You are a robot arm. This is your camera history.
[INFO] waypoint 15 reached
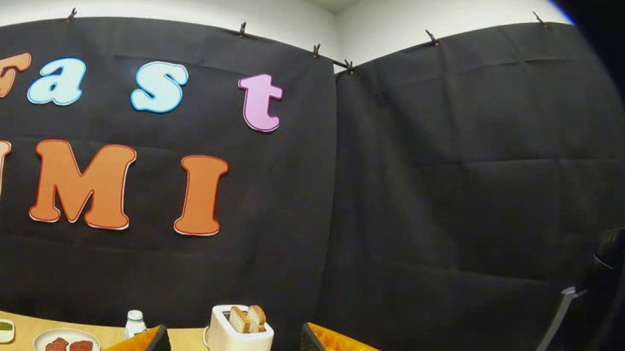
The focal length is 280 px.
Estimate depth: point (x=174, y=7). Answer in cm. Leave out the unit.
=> 110.0
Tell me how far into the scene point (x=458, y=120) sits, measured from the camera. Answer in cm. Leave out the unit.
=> 90.8
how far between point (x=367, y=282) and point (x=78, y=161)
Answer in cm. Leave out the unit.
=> 112.6
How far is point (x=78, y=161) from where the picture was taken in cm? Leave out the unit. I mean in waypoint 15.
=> 62.8
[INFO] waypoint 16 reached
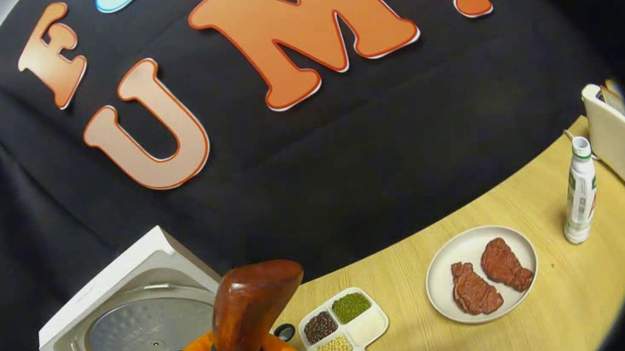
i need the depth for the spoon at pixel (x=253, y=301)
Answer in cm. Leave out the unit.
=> 8.6
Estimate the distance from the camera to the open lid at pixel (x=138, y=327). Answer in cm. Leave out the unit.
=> 19.2
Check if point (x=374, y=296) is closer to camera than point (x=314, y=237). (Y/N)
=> Y.
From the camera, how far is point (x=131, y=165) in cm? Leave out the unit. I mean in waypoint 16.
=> 56.7
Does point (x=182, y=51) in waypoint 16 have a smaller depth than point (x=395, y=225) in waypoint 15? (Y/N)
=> Y.
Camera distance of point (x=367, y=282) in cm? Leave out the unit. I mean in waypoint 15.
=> 94.4
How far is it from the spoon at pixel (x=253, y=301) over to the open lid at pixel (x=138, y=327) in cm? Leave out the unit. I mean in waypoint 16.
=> 22.0
